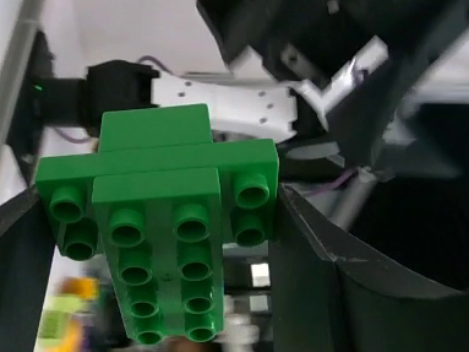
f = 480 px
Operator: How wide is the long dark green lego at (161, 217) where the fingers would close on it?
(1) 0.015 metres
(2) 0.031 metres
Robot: (2) 0.031 metres
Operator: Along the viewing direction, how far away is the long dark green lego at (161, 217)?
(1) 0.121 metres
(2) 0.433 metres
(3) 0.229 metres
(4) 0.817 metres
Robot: (1) 0.121 metres
